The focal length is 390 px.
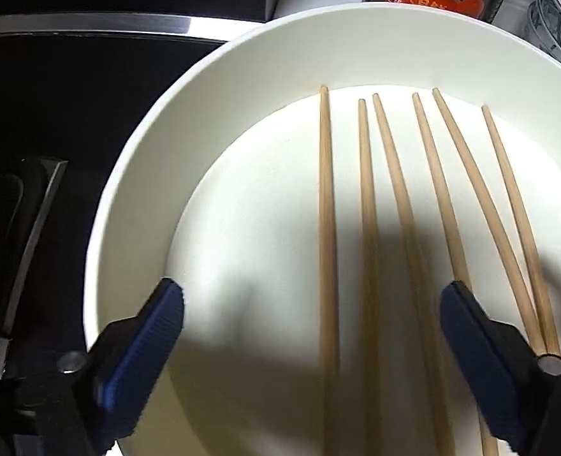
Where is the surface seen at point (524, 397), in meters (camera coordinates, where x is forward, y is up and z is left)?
(0.063, -0.036, -0.048)

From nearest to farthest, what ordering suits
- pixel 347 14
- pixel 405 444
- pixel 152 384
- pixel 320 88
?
1. pixel 152 384
2. pixel 405 444
3. pixel 347 14
4. pixel 320 88

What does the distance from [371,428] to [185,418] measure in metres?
0.079

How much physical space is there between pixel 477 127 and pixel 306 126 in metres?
0.109

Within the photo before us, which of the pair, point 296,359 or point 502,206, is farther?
point 502,206

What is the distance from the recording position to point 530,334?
16.7 cm

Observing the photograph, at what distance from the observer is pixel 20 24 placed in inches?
10.92

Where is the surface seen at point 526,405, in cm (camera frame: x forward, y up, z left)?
(6.2, -3.8, -4.8)

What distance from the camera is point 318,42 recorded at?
18.7 cm

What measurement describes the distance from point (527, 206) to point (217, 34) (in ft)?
0.820

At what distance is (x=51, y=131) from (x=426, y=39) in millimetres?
254

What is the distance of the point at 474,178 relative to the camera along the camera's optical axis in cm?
20.1

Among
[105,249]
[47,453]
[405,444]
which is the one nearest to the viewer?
[47,453]

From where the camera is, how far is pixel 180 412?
15.0cm

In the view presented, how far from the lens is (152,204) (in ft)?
0.524

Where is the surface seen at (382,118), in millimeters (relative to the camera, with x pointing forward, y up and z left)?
(214, 62, -59)

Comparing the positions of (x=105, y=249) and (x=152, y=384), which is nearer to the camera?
(x=152, y=384)

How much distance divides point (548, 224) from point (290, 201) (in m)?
0.155

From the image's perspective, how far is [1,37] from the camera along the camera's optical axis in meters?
0.278

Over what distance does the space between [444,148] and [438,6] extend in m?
0.089

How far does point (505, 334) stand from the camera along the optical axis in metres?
0.079

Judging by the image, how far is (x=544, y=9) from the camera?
0.674 feet
